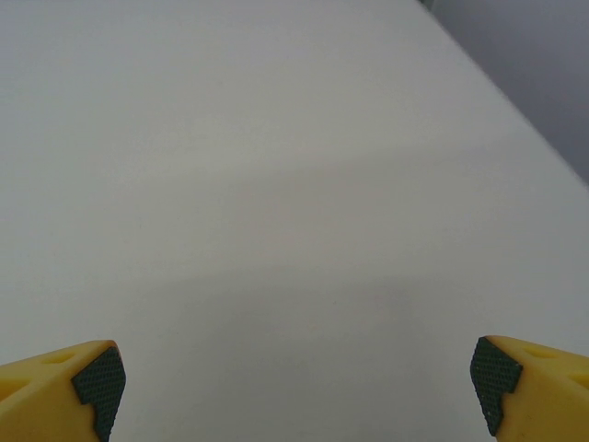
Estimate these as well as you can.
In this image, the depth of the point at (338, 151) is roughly 24 centimeters.
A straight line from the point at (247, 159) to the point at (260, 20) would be 19 centimeters long.
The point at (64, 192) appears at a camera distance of 21 centimeters.
